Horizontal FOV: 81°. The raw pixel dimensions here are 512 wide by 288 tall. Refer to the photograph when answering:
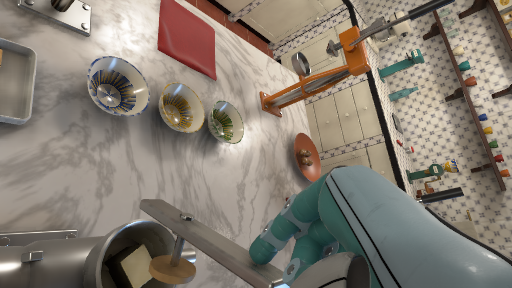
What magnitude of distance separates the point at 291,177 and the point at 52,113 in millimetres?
761

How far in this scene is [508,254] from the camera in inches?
88.47

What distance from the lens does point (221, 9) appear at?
263.7cm

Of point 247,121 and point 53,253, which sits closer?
point 53,253

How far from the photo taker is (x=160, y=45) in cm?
75.0

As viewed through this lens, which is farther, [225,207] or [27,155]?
[225,207]

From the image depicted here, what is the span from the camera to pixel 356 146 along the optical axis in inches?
98.10

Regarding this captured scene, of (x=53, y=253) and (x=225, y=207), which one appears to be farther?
(x=225, y=207)

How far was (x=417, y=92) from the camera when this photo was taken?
2823 mm

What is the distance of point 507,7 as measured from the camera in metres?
2.40

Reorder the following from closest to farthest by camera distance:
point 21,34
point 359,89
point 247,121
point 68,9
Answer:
1. point 21,34
2. point 68,9
3. point 247,121
4. point 359,89

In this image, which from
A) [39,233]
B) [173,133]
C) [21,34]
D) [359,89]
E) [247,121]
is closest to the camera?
[39,233]

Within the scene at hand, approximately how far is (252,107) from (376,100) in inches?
69.23

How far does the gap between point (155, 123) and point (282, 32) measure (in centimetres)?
258.3

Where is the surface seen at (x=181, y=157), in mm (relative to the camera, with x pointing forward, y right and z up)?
(705, -175, -32)

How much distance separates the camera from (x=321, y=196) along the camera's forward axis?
0.13 m

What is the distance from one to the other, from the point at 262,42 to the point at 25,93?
2.83 m

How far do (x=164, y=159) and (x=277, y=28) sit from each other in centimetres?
256.0

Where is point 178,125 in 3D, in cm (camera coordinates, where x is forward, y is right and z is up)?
(71.3, -18.5, 4.4)

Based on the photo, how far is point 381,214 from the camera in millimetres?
96

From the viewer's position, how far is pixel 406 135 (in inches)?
111.06

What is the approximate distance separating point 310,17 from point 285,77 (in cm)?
182.5

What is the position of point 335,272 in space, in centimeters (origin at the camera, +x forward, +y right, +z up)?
(9.1, 2.4, -3.9)
